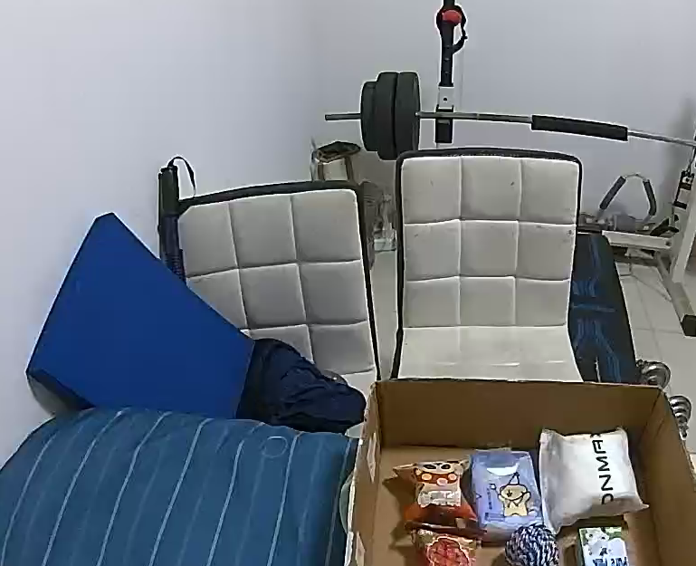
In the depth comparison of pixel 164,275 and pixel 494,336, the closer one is pixel 164,275.
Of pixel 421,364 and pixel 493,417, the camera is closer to pixel 493,417.
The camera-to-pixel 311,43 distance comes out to 192.2cm.
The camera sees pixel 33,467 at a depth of 59.5cm.
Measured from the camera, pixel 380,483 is 59.8cm away.
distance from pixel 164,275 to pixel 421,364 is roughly 57.8cm
